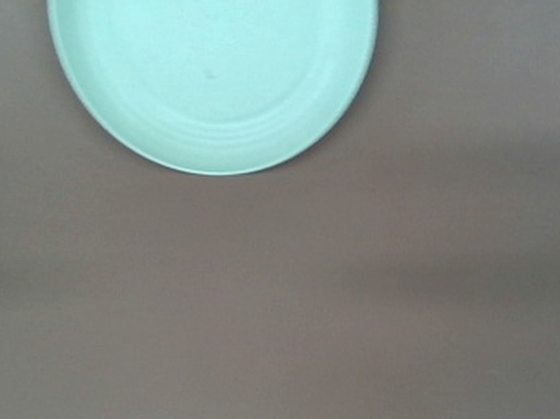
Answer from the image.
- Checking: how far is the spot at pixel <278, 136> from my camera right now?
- 0.474 meters
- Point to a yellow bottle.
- Yellow bottle not visible
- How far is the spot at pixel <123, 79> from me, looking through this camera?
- 0.464 meters
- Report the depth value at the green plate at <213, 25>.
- 0.460 meters
